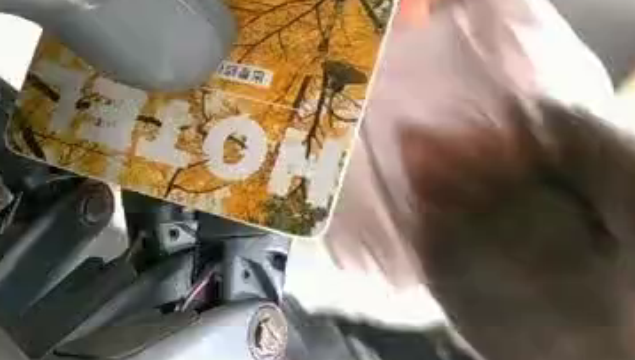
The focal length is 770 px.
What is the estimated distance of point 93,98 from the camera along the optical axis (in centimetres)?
12.2

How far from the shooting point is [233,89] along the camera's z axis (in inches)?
4.77

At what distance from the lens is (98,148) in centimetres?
12.2

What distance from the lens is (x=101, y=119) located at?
122 millimetres
